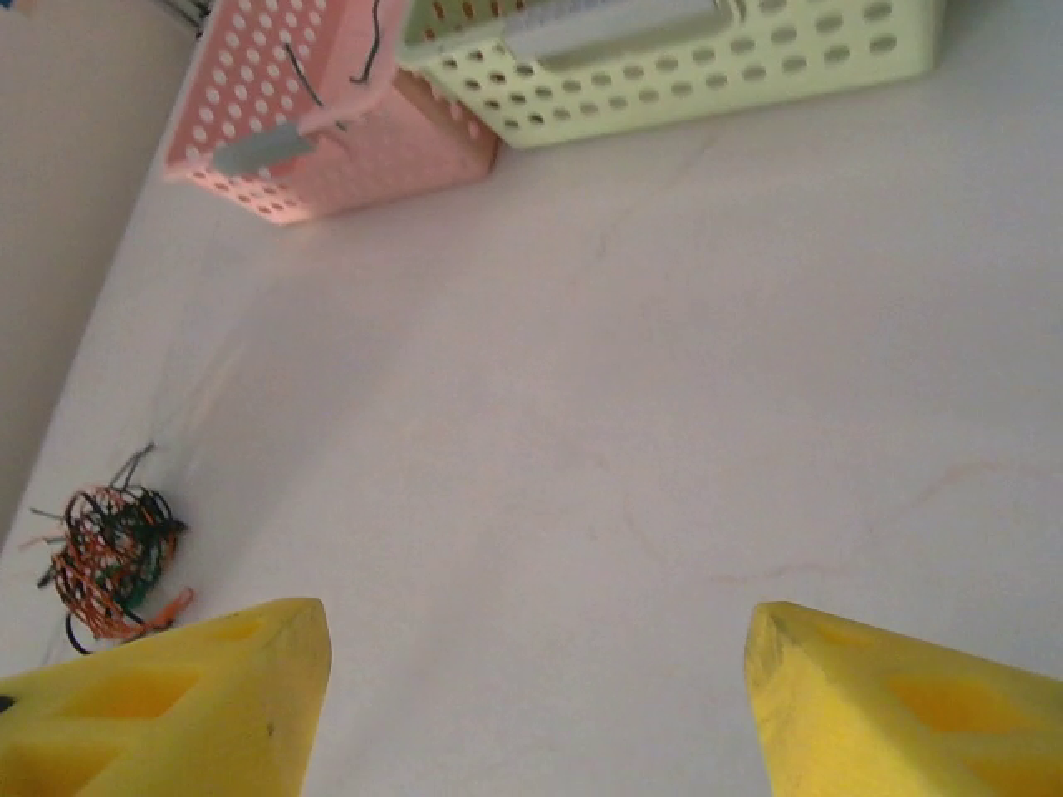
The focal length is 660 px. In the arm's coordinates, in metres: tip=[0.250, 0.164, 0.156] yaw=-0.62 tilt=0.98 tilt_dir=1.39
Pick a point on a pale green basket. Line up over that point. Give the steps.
Pale green basket: pixel (776, 50)
Going straight down, the gripper lands at: (781, 648)
Error right in the image ≈ 0.036 m
Error up in the image ≈ 0.200 m
Image right, in the arm's axes = (cos(yaw), sin(yaw)) = (cos(-0.62), sin(-0.62)) = (0.814, -0.581)
Image up, in the arm's axes = (-sin(yaw), cos(yaw)) = (0.581, 0.814)
Move = error right × image right + error up × image up = 0.036 × (0.814, -0.581) + 0.200 × (0.581, 0.814) = (0.146, 0.142) m
Target = tip + move = (0.250, 0.164) + (0.146, 0.142) = (0.396, 0.306) m
Length of the move = √(0.146² + 0.142²) = 0.204 m
Already lined up (within 0.02 m)? 0.204 ≥ 0.02, so no
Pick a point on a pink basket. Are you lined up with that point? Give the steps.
Pink basket: pixel (416, 141)
Going straight down, the gripper lands at: (781, 648)
Error right in the image ≈ -0.130 m
Error up in the image ≈ 0.234 m
Image right, in the arm's axes = (cos(yaw), sin(yaw)) = (cos(-0.62), sin(-0.62)) = (0.814, -0.581)
Image up, in the arm's axes = (-sin(yaw), cos(yaw)) = (0.581, 0.814)
Move = error right × image right + error up × image up = -0.130 × (0.814, -0.581) + 0.234 × (0.581, 0.814) = (0.030, 0.266) m
Target = tip + move = (0.250, 0.164) + (0.030, 0.266) = (0.280, 0.430) m
Length of the move = √(0.030² + 0.266²) = 0.268 m
Lined up (within 0.02 m)? 0.268 ≥ 0.02, so no
